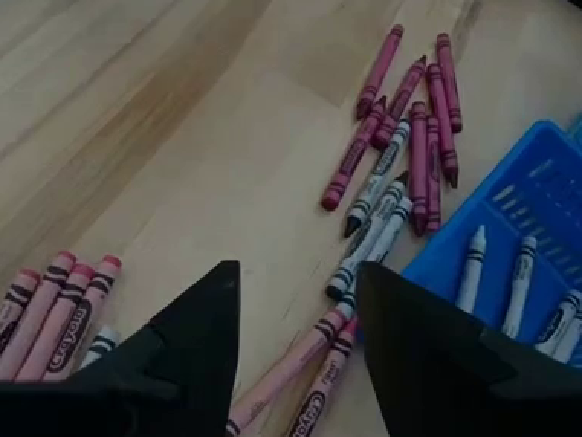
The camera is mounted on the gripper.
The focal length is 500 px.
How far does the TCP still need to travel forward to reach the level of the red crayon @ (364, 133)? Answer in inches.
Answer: 7.2
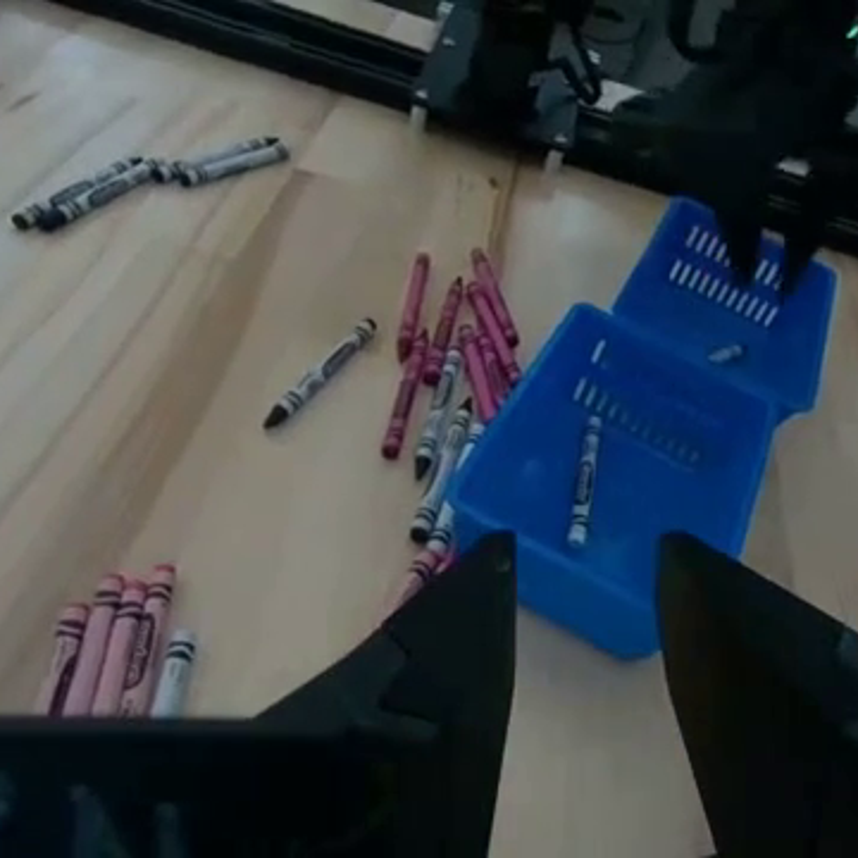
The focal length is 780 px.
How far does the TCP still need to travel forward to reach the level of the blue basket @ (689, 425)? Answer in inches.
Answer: 11.3
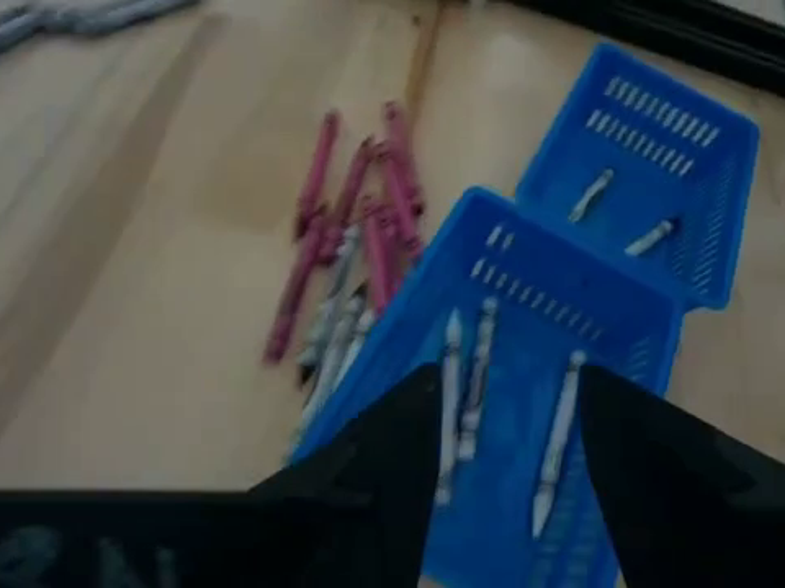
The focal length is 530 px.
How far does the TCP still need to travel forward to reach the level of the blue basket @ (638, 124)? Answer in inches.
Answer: 10.5
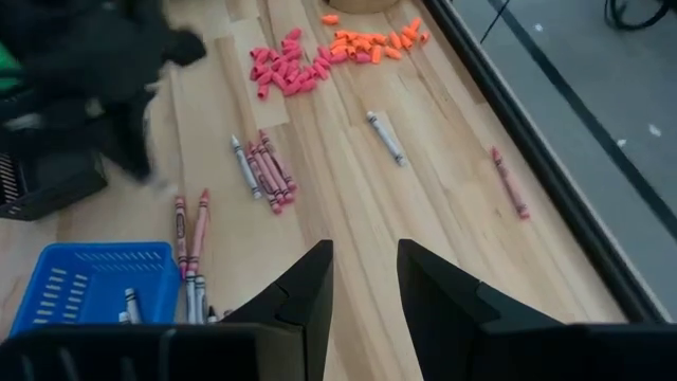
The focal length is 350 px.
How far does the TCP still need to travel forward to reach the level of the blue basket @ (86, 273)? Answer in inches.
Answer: 7.3
